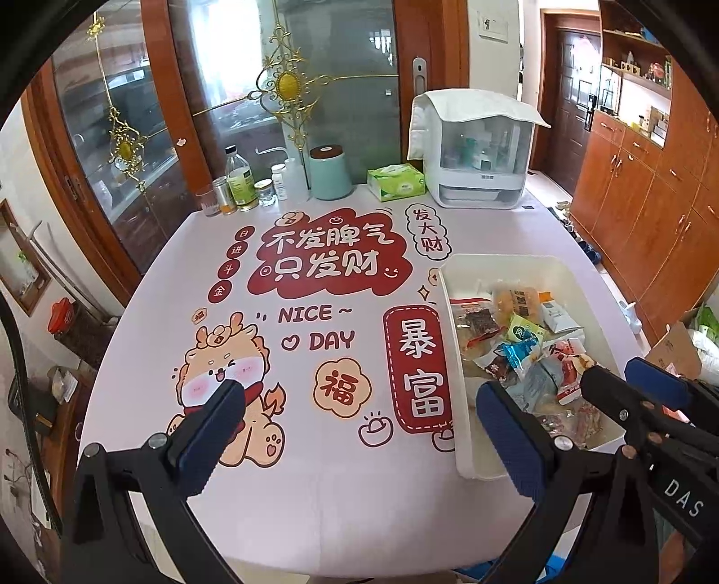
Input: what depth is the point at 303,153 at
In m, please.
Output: 0.707m.
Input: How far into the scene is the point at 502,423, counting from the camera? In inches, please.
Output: 3.3in.
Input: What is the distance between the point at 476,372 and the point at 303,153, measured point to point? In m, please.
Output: 0.720m.
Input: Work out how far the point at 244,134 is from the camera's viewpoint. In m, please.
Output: 0.645m.
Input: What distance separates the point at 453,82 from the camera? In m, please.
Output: 0.521m.
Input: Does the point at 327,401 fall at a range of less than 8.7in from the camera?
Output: No.
